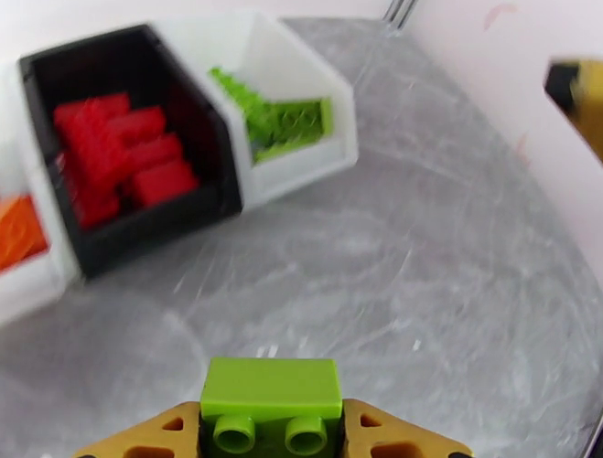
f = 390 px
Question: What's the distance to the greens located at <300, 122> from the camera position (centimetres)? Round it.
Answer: The camera is separated from the greens located at <300, 122> by 32 cm.

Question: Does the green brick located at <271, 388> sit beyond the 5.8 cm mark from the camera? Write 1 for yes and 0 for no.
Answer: 1

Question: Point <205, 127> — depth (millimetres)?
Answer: The camera is separated from point <205, 127> by 243 mm.

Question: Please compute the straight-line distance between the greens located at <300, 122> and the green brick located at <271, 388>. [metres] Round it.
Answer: Measured in 3D, the distance from the greens located at <300, 122> to the green brick located at <271, 388> is 0.27 m.

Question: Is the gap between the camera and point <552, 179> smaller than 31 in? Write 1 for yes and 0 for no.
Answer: 1

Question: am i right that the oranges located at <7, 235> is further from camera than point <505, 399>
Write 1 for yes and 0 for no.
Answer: 0

